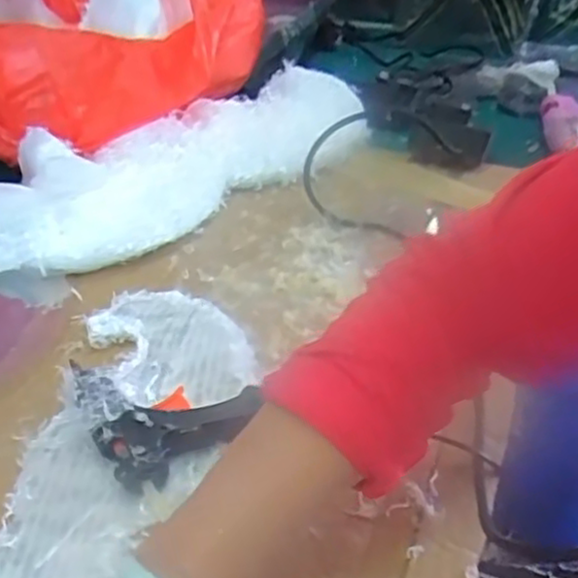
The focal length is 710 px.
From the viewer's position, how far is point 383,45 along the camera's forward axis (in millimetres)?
1141

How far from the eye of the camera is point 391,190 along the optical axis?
72.5cm

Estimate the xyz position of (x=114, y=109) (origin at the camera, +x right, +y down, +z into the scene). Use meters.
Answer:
(-0.167, -0.166, 0.674)

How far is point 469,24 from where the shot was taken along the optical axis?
1.176m

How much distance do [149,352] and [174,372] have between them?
0.031m

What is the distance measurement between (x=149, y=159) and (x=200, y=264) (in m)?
0.147

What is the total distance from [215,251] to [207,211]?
51mm

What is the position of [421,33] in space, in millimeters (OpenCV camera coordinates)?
(183, -370, 1162)

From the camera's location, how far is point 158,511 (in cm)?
39.8

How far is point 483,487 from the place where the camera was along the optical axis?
43.4 centimetres

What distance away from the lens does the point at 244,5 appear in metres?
0.805

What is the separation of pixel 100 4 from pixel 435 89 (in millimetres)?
440

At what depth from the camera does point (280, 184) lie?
723mm

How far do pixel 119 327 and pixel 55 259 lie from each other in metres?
0.104

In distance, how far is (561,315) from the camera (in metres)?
0.315

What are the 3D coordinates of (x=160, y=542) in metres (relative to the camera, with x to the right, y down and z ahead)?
(-0.057, 0.113, 0.299)

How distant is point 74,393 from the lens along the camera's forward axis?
0.448 m

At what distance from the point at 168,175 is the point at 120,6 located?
18.7 centimetres
